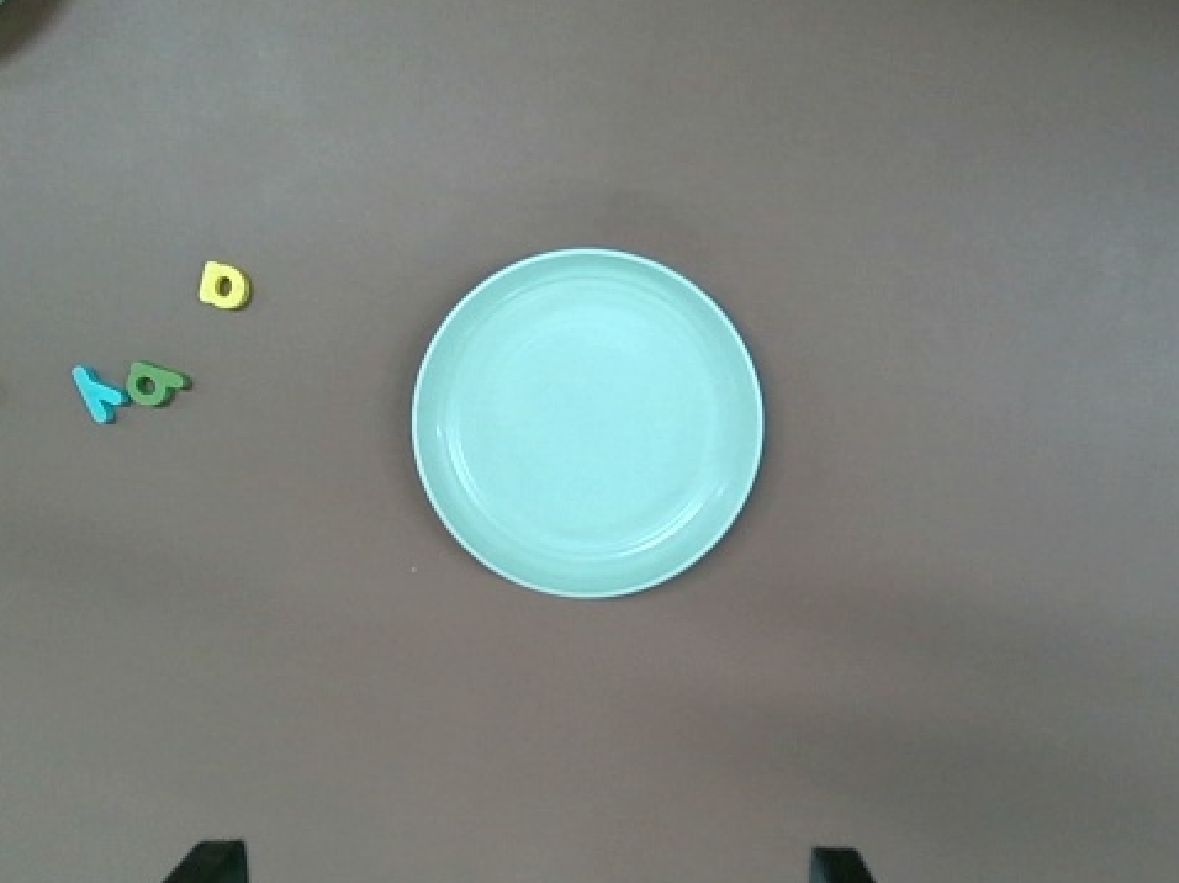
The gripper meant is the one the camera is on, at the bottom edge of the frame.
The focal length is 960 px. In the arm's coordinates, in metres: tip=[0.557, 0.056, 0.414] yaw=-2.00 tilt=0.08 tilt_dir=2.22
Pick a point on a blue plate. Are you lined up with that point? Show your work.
Blue plate: at (585, 395)
Where the gripper would land: (600, 494)
Offset right in the picture ≈ -0.008 m
Offset up in the picture ≈ 0.058 m
Picture right, in the arm's axes = (cos(yaw), sin(yaw)) = (cos(-2.00), sin(-2.00)) = (-0.416, -0.909)
Picture up, in the arm's axes = (-sin(yaw), cos(yaw)) = (0.909, -0.416)
Move = offset right · picture right + offset up · picture up = -0.008 · (-0.416, -0.909) + 0.058 · (0.909, -0.416) = (0.056, -0.017) m
New position = tip + move = (0.557, 0.056) + (0.056, -0.017) = (0.613, 0.039) m
Length of the move = √(0.056² + (-0.017)²) = 0.059 m
Lined up (within 0.02 m)? 0.059 ≥ 0.02, so no
